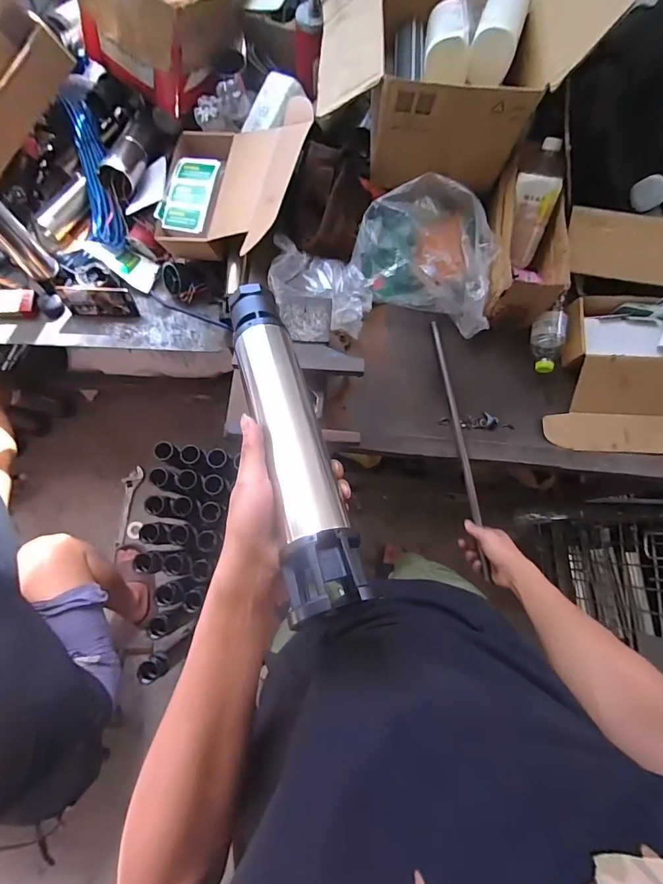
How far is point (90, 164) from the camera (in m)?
0.90
